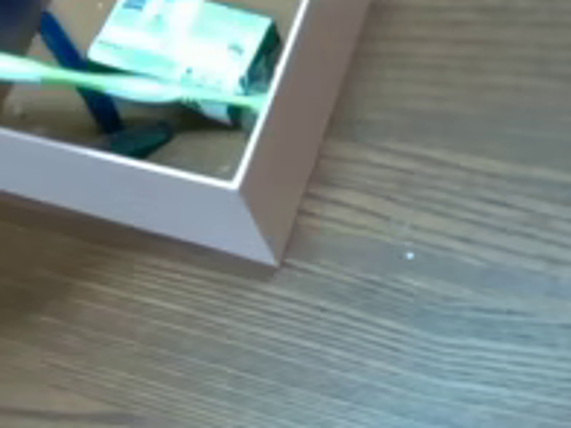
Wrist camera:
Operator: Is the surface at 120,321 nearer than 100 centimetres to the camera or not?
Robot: yep
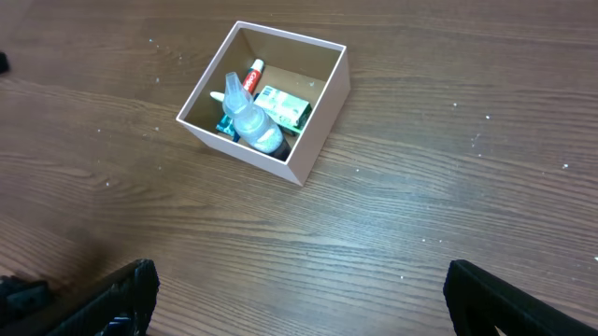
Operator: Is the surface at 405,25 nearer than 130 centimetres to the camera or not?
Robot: yep
